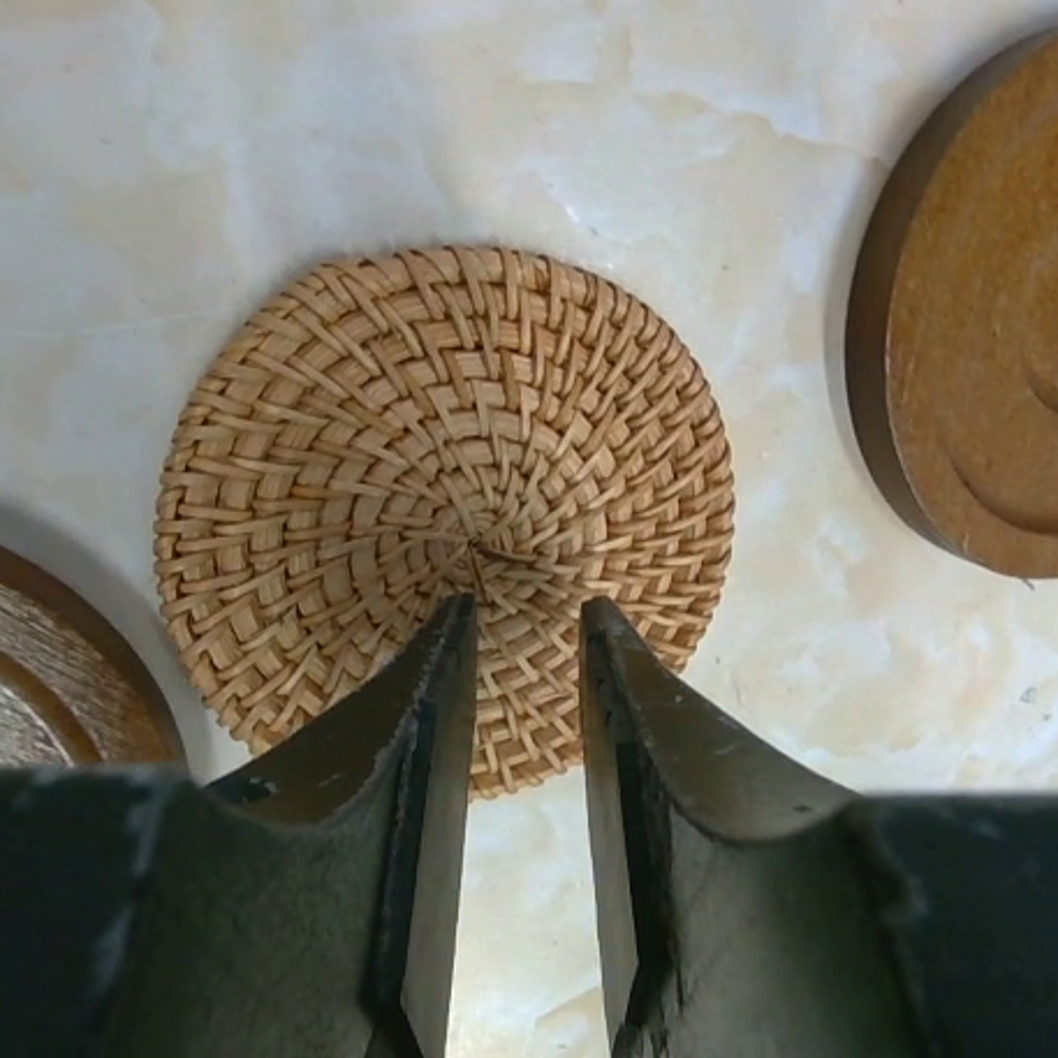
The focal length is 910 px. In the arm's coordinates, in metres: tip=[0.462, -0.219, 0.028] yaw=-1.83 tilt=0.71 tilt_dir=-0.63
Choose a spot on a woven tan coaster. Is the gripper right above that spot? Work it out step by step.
Woven tan coaster: pixel (441, 422)
Spot straight below the gripper: (516, 608)
Error right in the image ≈ -0.013 m
Error up in the image ≈ 0.033 m
Image right, in the arm's axes = (cos(yaw), sin(yaw)) = (cos(-1.83), sin(-1.83)) = (-0.256, -0.967)
Image up, in the arm's axes = (-sin(yaw), cos(yaw)) = (0.967, -0.256)
Move = error right × image right + error up × image up = -0.013 × (-0.256, -0.967) + 0.033 × (0.967, -0.256) = (0.035, 0.004) m
New position = tip + move = (0.462, -0.219) + (0.035, 0.004) = (0.497, -0.215) m
Distance to move = √(0.035² + 0.004²) = 0.035 m
Lined up (within 0.02 m)? 0.035 ≥ 0.02, so no
